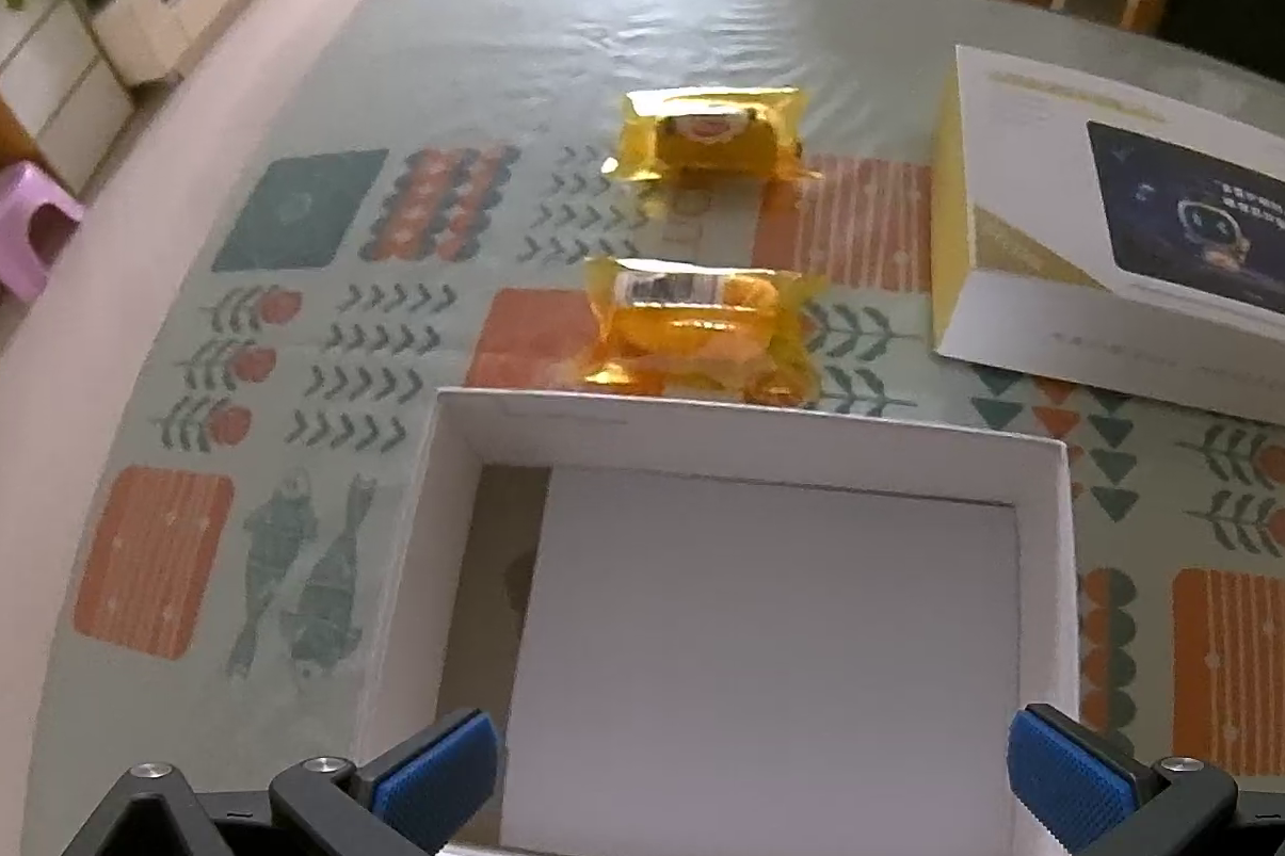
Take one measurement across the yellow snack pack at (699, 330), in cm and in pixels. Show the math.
Physical size: about 9.5 cm
Edge pixels: (597, 323), (802, 338)
Apparent size = sqrt((802 - 597)^2 + (338 - 323)^2) = 206 px
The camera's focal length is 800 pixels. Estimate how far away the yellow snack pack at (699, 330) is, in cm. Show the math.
Distance from the camera = focal length * physical size / apparent size = 800 * 9.5 / 206 = 36.9 cm
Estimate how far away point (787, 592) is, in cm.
32.7
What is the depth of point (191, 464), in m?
0.349
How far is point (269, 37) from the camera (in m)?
1.622
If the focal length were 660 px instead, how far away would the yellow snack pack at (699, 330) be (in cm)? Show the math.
Distance from the camera = focal length * physical size / apparent size = 660 * 9.5 / 206 = 30.4 cm
